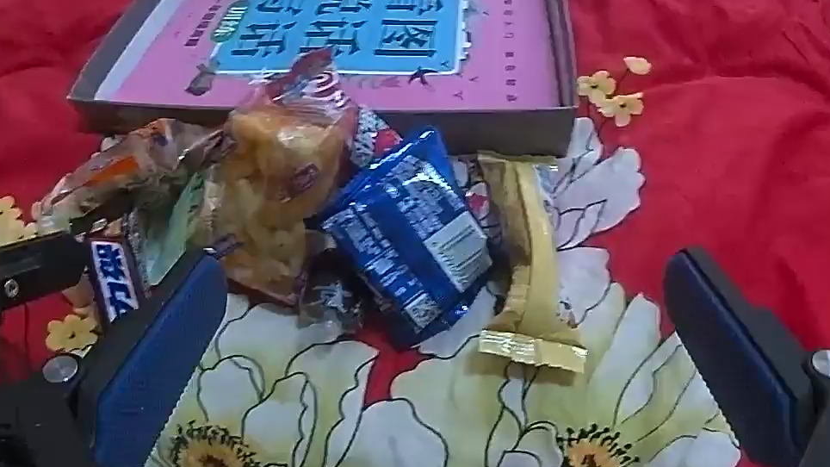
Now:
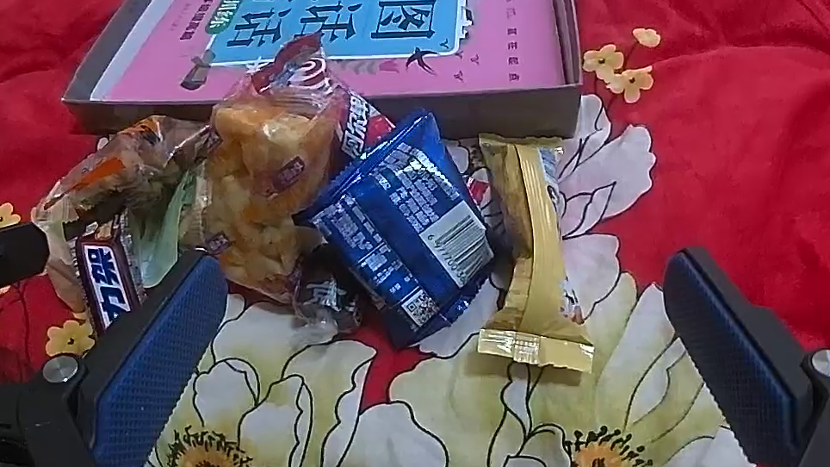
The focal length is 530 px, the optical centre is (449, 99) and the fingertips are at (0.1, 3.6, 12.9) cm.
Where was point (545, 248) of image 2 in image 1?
[542, 257]
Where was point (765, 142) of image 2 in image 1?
[748, 167]
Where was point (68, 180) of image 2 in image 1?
[76, 177]
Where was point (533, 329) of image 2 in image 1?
[530, 332]
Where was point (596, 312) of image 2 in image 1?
[587, 318]
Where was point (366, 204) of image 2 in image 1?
[374, 211]
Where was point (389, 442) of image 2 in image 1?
[391, 437]
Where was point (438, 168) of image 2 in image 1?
[444, 180]
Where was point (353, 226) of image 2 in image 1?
[362, 231]
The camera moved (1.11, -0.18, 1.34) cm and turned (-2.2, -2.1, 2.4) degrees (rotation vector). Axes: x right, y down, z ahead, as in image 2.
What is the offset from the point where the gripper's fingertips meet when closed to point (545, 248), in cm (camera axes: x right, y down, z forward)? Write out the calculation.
Match in image 1: (542, 257)
Lens distortion: too large to triangulate
Depth ≈ 17.9 cm
Right of the camera ≈ 3.4 cm
Down from the camera ≈ 5.2 cm
Offset = (right, down, depth) - fingertips = (3.4, 5.2, 17.9) - (0.1, 3.6, 12.9) = (3.3, 1.6, 5.0) cm
Would closing now pinch that exact spot? no
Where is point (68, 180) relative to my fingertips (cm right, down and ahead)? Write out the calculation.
Match in image 1: (76, 177)
Lens distortion: too large to triangulate
Depth ≈ 21.2 cm
Right of the camera ≈ -19.0 cm
Down from the camera ≈ 4.0 cm
Offset = (right, down, depth) - fingertips = (-19.0, 4.0, 21.2) - (0.1, 3.6, 12.9) = (-19.1, 0.4, 8.3) cm
Would closing now pinch that exact spot? no
